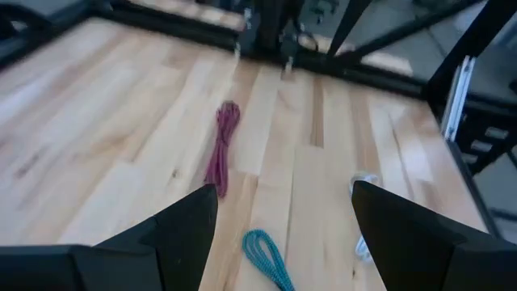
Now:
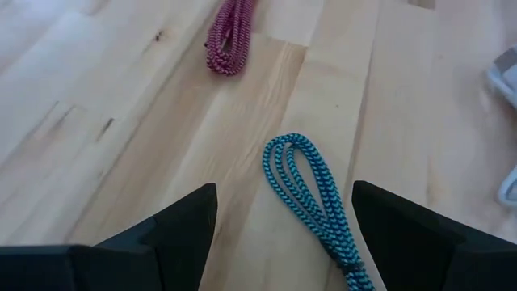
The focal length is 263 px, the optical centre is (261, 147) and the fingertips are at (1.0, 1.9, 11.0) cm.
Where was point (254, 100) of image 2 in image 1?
[234, 210]
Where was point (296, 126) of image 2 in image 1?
[258, 224]
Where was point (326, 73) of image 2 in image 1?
[270, 191]
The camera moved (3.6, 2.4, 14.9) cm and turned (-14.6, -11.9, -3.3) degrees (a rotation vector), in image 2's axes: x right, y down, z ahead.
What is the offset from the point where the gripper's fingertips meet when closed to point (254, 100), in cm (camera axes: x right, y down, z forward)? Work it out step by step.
Same point in image 1: (234, 210)
Lens distortion: small
Without the rotation = (234, 210) rotated by (14.6, 11.9, 3.3) degrees = (287, 142)
Disparity in y = 142 − 100 = 42 px
Pixels from centre = 142 − 147 = -5 px
Depth = (focal length × move down − pixels from centre × move ahead) ÷ disparity = (263 × 2.4 − (-5) × 14.9) ÷ 42 = (631.2 − (-74.5)) ÷ 42 = 705.7 ÷ 42 = 16.8 cm
Right of the camera = (x − centre x) × depth ÷ focal length = (254 − 261) × 16.8 ÷ 263 = -0.4 cm
Down from the camera = (y − centre y) × depth ÷ focal length = (100 − 147) × 16.8 ÷ 263 = -3.0 cm
From the fingertips = (right, down, depth) − fingertips = (-0.4, -3.0, 16.8) − (1.0, 1.9, 11.0) = (-1.4, -4.9, 5.8) cm
If I closed now, would that point be between the fingertips? no
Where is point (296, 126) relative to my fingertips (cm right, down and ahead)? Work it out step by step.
Same point in image 1: (258, 224)
Lens distortion: small
Without the rotation = (258, 224) rotated by (14.6, 11.9, 3.3) degrees = (310, 157)
Disparity in y = 157 − 126 = 31 px
Pixels from centre = 157 − 147 = 10 px
Depth = (focal length × move down − pixels from centre × move ahead) ÷ disparity = (263 × 2.4 − 10 × 14.9) ÷ 31 = (631.2 − 149) ÷ 31 = 482.2 ÷ 31 = 15.6 cm
Right of the camera = (x − centre x) × depth ÷ focal length = (296 − 261) × 15.6 ÷ 263 = 2.1 cm
Down from the camera = (y − centre y) × depth ÷ focal length = (126 − 147) × 15.6 ÷ 263 = -1.2 cm
From the fingertips = (right, down, depth) − fingertips = (2.1, -1.2, 15.6) − (1.0, 1.9, 11.0) = (1.1, -3.1, 4.6) cm
If I closed now, would that point be between the fingertips? no
